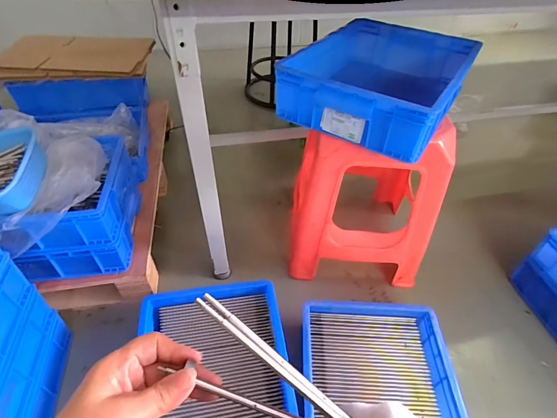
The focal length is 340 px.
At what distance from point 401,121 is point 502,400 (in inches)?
27.28

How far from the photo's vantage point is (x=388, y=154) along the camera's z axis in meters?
0.589

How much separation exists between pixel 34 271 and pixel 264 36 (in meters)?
1.294

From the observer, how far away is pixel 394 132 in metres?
0.559

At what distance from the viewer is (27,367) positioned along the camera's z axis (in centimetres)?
63.3

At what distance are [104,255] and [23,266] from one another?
16.9cm

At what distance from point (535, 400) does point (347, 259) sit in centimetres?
49.0

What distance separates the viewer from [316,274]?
3.039ft

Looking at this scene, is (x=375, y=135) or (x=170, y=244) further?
(x=170, y=244)

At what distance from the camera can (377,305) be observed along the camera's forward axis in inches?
30.45

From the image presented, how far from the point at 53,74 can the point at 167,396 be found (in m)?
1.125

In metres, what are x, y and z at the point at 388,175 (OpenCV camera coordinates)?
(0.357, -0.108, 1.085)

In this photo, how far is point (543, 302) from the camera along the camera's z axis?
83.0cm

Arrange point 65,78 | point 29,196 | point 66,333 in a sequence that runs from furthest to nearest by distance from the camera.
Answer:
point 65,78 > point 66,333 > point 29,196

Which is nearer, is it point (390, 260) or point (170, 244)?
point (390, 260)

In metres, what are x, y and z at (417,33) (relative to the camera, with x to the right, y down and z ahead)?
(0.327, -0.413, 0.790)

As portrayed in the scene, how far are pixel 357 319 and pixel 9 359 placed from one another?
0.677 meters

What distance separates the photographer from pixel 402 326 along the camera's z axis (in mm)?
763

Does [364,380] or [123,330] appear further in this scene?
[123,330]

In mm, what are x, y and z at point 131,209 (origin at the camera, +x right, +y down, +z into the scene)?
(-376, 2, 853)

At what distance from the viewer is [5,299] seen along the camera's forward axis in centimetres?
58.6

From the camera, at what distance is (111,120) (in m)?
1.030

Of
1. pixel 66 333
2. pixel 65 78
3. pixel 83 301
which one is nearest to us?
pixel 66 333
